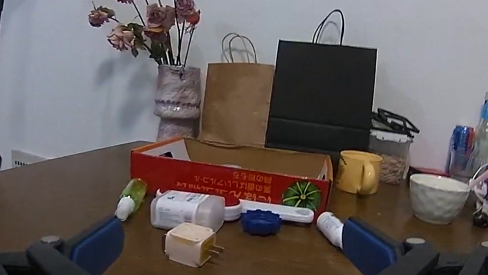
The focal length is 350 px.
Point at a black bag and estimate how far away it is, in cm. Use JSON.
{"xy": [322, 95], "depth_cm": 80.9}
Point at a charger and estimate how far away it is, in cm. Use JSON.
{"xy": [189, 243], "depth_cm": 34.4}
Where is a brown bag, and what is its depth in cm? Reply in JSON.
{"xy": [237, 105], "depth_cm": 92.5}
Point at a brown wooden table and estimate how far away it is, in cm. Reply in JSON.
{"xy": [280, 272], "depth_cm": 34.9}
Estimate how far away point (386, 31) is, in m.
0.840
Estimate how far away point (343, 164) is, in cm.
69.5
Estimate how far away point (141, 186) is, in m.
0.523
